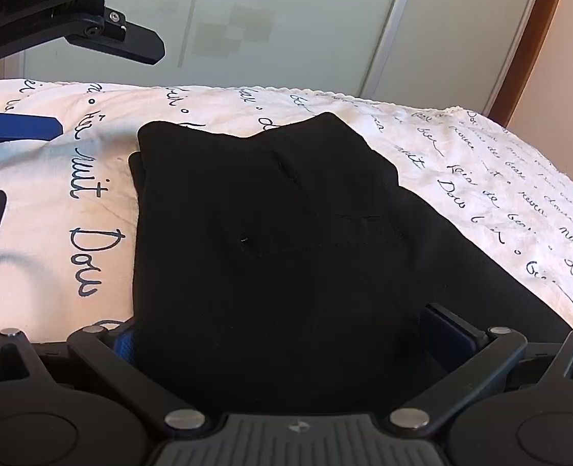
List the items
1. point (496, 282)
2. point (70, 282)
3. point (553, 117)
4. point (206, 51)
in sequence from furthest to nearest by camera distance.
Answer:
point (553, 117) → point (206, 51) → point (496, 282) → point (70, 282)

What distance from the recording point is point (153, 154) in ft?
0.565

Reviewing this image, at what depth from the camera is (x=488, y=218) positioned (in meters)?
0.279

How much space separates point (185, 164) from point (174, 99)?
0.121 metres

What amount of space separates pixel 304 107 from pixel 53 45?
416 millimetres

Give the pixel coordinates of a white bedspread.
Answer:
(507,192)

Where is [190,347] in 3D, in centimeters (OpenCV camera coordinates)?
(-2.9, 3.5, 11.0)

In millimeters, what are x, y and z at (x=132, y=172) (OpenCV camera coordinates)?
(-79, -30, 182)

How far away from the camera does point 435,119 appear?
1.517ft

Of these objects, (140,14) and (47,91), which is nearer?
(47,91)

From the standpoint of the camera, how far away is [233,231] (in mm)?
152

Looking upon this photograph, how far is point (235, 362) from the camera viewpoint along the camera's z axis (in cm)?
11.2

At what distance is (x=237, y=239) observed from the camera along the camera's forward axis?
149 millimetres

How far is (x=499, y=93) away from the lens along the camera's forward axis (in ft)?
3.962

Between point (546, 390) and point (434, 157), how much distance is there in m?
0.324

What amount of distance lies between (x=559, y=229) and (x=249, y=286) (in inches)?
13.52

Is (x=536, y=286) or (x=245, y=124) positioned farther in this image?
(x=245, y=124)

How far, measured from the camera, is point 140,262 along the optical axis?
0.128 m
